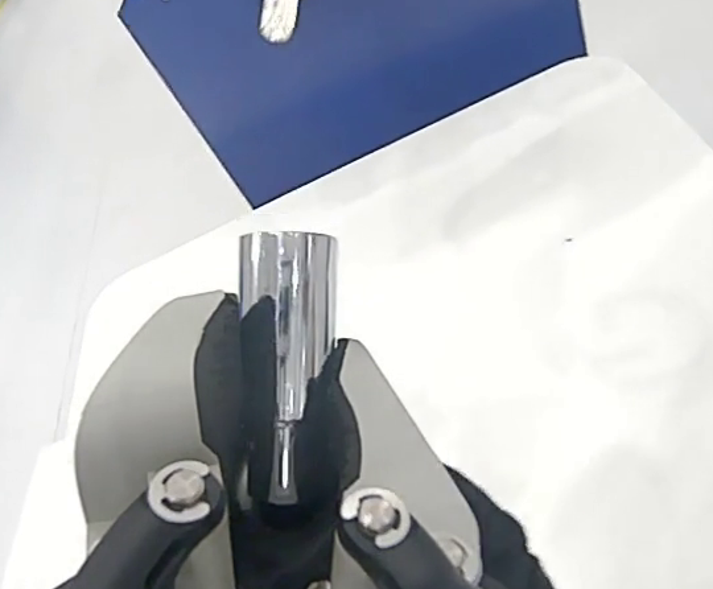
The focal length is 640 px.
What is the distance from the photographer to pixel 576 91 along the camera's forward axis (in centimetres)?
60.0

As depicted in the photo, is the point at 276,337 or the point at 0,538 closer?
the point at 276,337

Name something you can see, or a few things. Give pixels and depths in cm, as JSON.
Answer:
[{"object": "chrome cylinder", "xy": [289, 305], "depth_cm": 12.2}, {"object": "blue box", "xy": [400, 41], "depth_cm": 66.3}]

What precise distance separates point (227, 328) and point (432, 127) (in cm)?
57.1

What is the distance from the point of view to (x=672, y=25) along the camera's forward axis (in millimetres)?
1614

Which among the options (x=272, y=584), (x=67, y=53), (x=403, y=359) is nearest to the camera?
(x=272, y=584)

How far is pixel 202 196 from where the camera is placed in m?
1.960

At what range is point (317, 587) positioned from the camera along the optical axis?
0.107 m

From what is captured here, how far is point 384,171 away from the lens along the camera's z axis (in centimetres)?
64.2

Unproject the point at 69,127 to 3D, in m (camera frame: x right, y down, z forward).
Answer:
(-1.319, -0.775, 2.845)

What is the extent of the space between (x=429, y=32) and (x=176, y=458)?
642 millimetres

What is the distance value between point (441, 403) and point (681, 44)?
1.457m

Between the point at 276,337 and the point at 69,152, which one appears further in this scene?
the point at 69,152

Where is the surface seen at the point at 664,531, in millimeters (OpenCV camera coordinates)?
(163, 125, 337)

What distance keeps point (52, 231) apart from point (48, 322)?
0.528 meters

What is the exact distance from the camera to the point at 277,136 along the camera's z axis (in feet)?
2.376

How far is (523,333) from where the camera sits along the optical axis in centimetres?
45.6

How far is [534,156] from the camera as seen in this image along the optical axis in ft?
1.866
